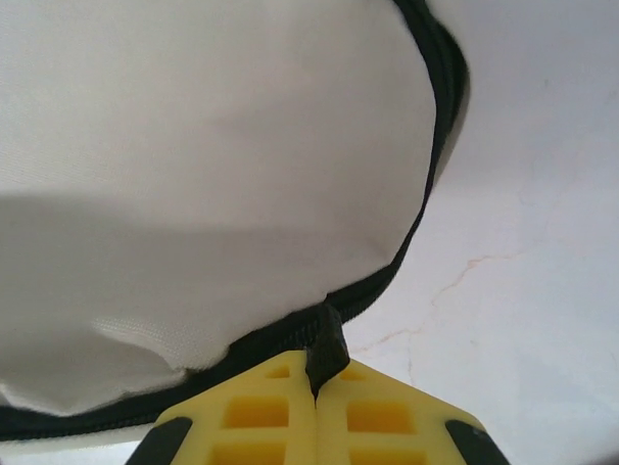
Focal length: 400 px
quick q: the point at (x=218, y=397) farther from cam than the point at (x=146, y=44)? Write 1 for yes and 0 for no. 0
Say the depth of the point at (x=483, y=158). Roughly 20.6 cm.
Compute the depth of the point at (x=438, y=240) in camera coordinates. Roughly 20.6 cm.
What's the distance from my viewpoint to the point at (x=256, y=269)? Roughly 20.0 cm.
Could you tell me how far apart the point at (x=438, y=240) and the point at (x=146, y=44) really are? Roughly 17.4 cm.
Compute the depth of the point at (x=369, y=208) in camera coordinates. Roughly 20.1 cm.
